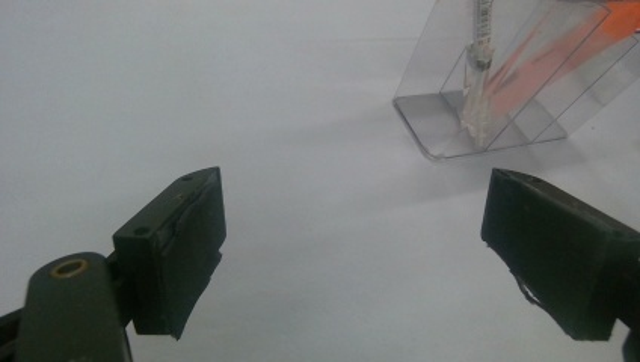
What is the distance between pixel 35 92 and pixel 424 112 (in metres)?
0.24

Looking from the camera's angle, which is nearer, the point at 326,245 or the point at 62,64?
the point at 326,245

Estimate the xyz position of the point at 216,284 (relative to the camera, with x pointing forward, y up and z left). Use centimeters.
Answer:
(14.0, -4.4, 4.4)

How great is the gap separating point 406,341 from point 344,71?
0.604 ft

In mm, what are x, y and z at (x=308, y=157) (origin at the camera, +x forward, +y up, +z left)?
(190, 14, 7)

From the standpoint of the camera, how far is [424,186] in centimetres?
19.1

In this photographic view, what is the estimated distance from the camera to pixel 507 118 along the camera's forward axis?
19.1 centimetres

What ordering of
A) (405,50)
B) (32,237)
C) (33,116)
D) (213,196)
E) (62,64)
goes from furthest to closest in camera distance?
1. (405,50)
2. (62,64)
3. (33,116)
4. (32,237)
5. (213,196)

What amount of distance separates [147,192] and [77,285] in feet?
0.37

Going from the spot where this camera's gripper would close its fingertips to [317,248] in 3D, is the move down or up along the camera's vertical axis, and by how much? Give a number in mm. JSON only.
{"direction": "down", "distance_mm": 30}

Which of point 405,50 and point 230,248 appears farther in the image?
point 405,50

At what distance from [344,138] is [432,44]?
7.4cm

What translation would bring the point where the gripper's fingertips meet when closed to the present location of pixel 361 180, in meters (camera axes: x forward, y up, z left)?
(0.075, 0.002, -0.014)

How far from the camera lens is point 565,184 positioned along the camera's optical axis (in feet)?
0.69

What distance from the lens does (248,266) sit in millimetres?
147

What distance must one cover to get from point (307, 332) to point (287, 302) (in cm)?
1.5

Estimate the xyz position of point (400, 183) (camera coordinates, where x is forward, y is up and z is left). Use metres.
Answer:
(0.190, -0.001, -0.047)

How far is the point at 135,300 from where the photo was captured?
0.217 feet

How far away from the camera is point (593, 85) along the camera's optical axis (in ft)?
0.61

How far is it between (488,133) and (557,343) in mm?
116

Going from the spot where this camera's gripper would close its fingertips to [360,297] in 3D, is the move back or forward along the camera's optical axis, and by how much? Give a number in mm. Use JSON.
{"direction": "forward", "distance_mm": 35}

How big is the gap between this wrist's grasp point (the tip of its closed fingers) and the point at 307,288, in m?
0.06

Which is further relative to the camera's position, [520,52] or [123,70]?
[123,70]

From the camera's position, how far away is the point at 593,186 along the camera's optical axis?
21.5cm

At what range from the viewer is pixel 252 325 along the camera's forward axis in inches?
5.24

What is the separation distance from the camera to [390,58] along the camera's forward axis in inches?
10.42

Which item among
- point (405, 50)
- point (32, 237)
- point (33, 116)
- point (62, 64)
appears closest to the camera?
point (32, 237)
